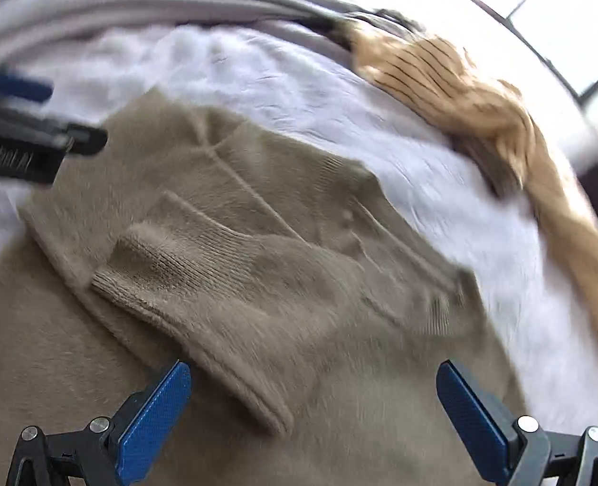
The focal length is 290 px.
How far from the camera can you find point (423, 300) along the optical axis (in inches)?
7.18

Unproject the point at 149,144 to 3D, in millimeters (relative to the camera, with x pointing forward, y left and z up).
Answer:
(165, 97, 66)

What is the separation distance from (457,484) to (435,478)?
0.03 meters

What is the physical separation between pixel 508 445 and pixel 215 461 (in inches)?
4.37

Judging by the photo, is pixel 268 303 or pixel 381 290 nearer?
pixel 268 303

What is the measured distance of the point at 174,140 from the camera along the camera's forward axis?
0.563ft

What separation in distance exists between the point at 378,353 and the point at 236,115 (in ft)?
0.63

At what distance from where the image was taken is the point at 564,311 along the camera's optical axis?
278 millimetres

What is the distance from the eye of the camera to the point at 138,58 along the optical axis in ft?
0.77

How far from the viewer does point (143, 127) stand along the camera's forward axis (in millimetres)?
170

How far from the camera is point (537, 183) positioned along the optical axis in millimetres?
328

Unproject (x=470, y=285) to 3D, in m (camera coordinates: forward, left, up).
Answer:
(0.198, -0.133, -0.030)

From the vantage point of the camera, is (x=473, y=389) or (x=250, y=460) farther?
(x=250, y=460)

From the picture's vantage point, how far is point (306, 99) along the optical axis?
270 millimetres

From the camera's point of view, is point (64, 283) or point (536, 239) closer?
point (64, 283)

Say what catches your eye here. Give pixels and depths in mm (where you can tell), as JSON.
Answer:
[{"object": "sweater", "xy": [320, 477], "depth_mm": 104}, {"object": "window", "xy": [581, 26]}, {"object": "cuff", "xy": [154, 263], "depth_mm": 124}]

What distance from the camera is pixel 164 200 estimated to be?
0.15 meters
